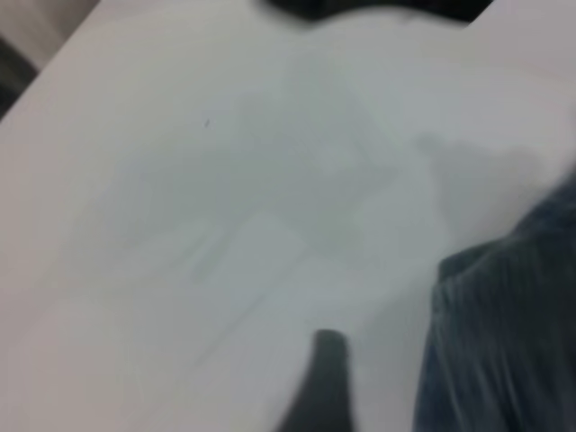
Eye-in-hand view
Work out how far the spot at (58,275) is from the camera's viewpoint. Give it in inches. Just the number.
18.6
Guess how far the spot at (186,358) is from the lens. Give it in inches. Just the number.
13.9
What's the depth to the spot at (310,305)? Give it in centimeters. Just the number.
32.2
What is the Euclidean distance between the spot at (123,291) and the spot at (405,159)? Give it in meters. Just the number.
0.231
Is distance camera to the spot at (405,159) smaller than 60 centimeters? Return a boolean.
true
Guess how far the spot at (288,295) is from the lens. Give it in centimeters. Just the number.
33.4
